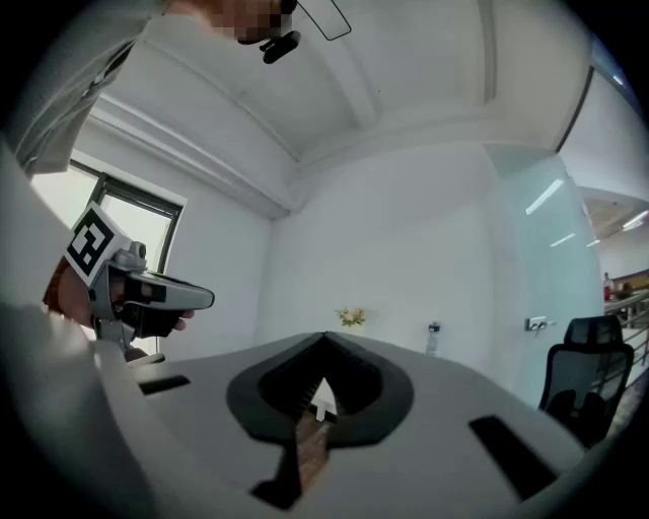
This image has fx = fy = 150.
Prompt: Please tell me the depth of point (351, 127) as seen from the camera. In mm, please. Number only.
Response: 1777

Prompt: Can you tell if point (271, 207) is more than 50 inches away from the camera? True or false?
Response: True.

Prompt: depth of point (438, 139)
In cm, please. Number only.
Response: 102.8

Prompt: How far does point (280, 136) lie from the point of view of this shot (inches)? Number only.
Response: 75.3

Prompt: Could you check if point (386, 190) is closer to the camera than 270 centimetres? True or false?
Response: True.

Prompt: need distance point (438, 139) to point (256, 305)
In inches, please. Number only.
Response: 105.0

